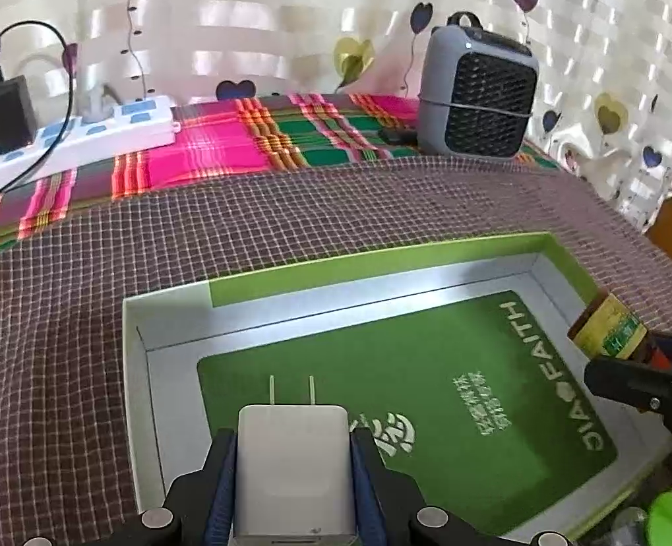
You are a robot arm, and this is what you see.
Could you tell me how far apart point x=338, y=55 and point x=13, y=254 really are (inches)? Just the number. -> 15.8
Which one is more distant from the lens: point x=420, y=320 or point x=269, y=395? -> point x=420, y=320
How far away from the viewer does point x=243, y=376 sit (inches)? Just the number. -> 6.6
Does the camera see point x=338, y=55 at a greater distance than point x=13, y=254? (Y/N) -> Y.
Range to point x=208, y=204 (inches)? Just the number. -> 10.2
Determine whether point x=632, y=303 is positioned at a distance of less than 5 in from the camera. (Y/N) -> N.
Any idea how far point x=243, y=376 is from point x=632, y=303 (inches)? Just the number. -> 11.6
